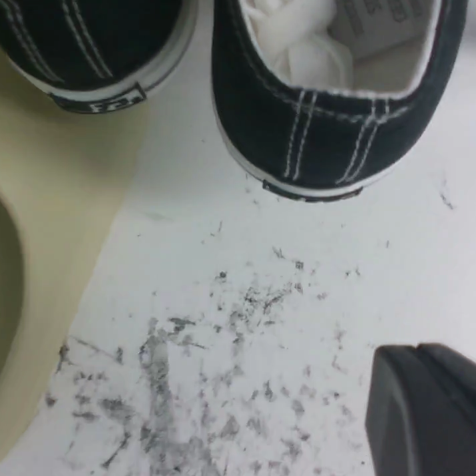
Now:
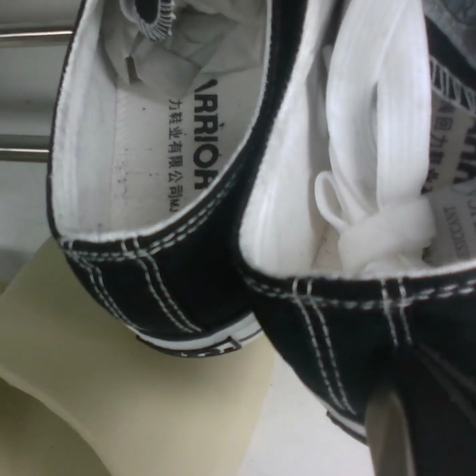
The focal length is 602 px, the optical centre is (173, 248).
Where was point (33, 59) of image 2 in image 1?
out of view
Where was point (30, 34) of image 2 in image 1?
out of view
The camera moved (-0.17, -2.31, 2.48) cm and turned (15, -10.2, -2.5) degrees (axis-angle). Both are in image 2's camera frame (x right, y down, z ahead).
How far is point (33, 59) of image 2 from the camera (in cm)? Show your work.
In image 1: out of view, so can't triangulate
Depth by eye ≈ 35.7 cm
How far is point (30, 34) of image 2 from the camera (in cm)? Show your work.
In image 1: out of view, so can't triangulate
Depth by eye ≈ 33.8 cm
